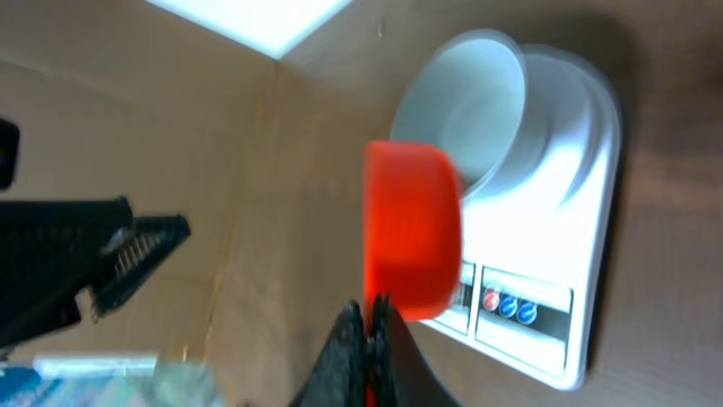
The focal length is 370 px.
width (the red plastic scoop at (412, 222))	1.1 inches
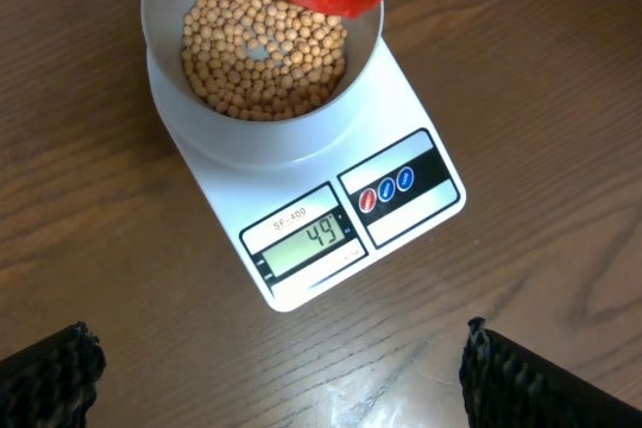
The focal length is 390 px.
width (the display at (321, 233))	0.8 inches
